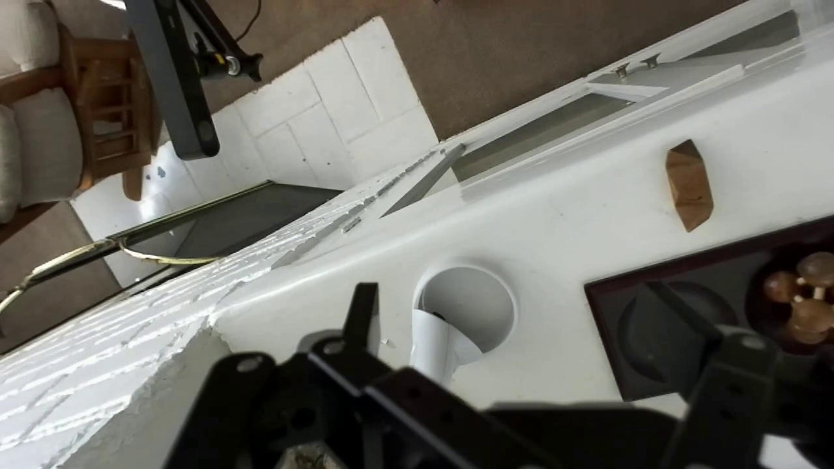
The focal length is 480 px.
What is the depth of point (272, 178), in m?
1.832
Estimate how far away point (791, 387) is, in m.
0.111
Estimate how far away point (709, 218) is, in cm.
36.3
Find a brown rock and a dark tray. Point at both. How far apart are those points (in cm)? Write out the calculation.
Brown rock: pixel (685, 161), depth ≈ 34.3 cm
Dark tray: pixel (717, 275), depth ≈ 36.6 cm
Difference across the image ≈ 9.1 cm
Depth difference = 36.6 − 34.3 = 2.3 cm
Straight-line distance = √(difference across the image² + depth difference²) = √(9.1² + 2.3²) = 9.4 cm
